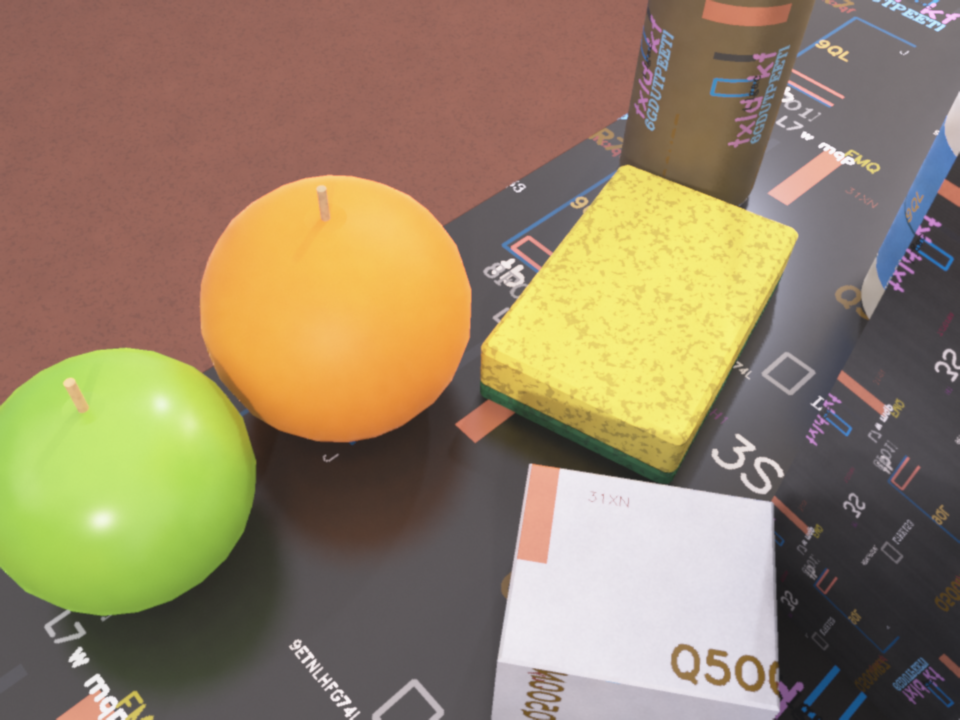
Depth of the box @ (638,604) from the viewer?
212 millimetres
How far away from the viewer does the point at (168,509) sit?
215 millimetres
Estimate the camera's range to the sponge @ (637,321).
289 millimetres
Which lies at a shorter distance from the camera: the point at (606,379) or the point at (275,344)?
The point at (275,344)
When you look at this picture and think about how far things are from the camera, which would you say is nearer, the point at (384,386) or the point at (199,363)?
The point at (384,386)
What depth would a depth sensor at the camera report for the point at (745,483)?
282 millimetres
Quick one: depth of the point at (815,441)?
210 millimetres
